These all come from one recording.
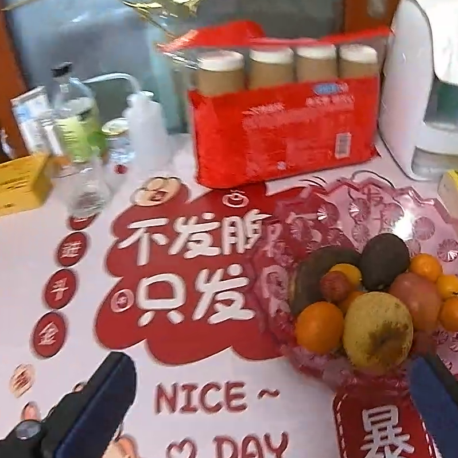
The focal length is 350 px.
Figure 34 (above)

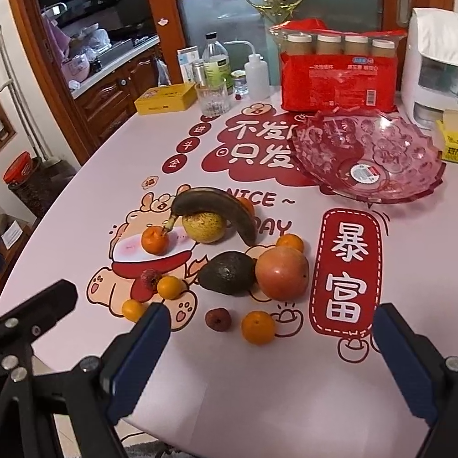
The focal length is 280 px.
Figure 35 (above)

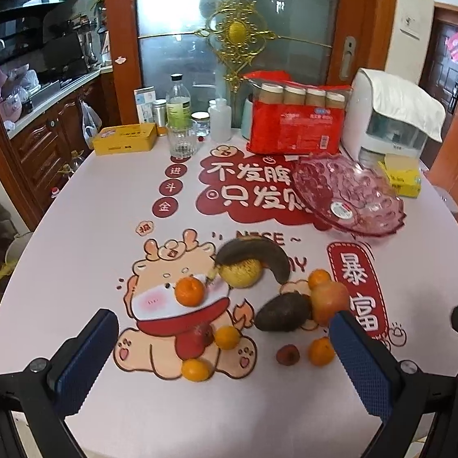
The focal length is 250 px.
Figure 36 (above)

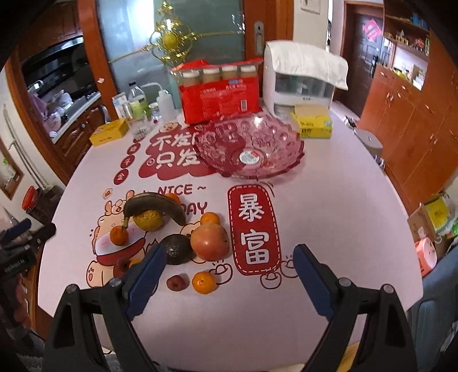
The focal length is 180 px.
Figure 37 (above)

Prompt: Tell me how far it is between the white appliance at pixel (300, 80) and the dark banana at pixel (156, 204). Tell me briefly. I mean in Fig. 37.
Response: Roughly 56.6 centimetres.

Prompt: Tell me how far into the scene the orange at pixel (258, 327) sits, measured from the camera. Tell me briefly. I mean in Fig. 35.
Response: Maybe 29.9 centimetres.

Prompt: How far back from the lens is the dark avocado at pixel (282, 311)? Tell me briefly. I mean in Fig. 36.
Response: 31.8 centimetres or so.

